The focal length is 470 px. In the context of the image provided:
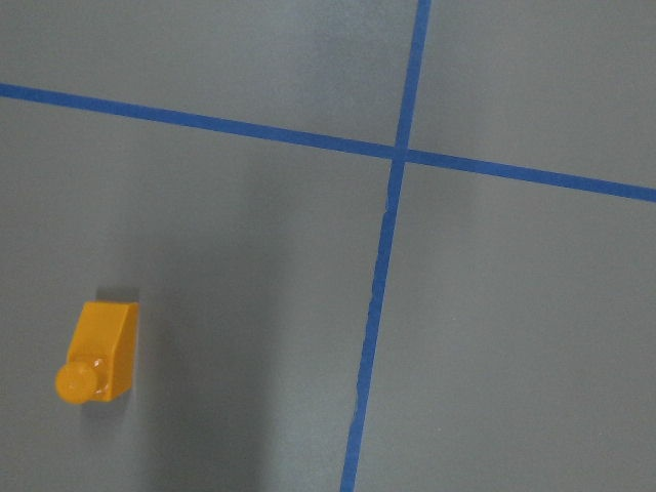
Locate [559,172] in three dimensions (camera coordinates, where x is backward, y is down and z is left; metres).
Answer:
(-0.360, -0.055, -0.175)

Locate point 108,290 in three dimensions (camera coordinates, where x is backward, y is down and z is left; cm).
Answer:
(-34.9, 3.4, 16.3)

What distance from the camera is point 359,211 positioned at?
1.165 feet

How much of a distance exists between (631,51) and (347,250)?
269 millimetres

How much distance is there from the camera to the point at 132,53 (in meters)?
0.355

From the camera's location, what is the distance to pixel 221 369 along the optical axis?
34.9 cm

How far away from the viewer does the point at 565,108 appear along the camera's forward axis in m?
0.362

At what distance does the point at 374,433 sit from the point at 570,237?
20.8 centimetres

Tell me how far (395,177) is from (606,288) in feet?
0.592

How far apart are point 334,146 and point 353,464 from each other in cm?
23.7

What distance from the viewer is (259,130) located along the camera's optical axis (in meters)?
0.355

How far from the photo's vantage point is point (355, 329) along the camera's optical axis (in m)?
0.352

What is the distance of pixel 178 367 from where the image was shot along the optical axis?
0.348 metres

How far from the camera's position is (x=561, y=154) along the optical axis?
360 mm

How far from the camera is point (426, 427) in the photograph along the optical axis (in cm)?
35.1

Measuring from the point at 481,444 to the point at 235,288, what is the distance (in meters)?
0.216

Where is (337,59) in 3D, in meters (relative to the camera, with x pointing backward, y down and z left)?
(-0.359, -0.140, -0.006)

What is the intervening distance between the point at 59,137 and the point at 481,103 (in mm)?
317
